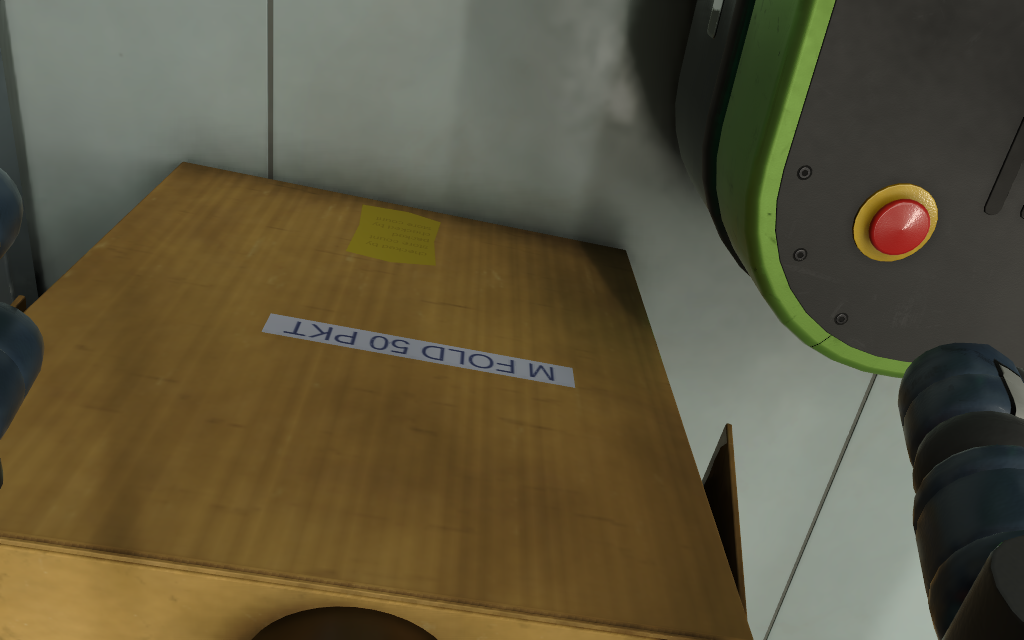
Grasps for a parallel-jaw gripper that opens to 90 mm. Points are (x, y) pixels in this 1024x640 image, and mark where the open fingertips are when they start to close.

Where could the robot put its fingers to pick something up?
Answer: [[856, 257], [934, 186]]

